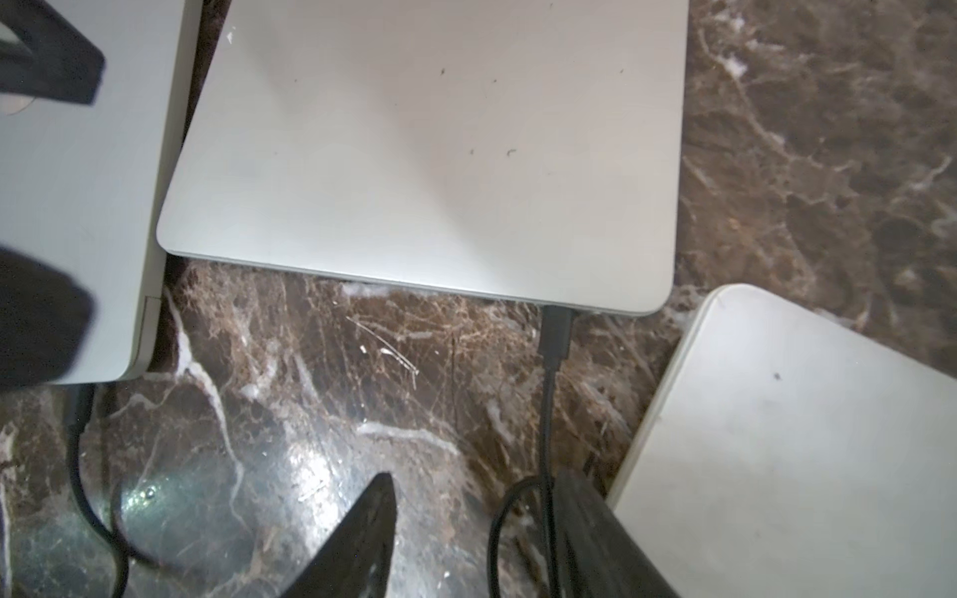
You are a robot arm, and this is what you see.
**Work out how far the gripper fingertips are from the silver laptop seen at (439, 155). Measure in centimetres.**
10.9

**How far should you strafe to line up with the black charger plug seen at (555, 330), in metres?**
right: 0.026

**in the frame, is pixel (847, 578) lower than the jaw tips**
yes

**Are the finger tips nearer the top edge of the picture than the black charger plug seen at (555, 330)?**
no

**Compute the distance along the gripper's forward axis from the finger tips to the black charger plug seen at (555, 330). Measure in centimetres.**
3.3

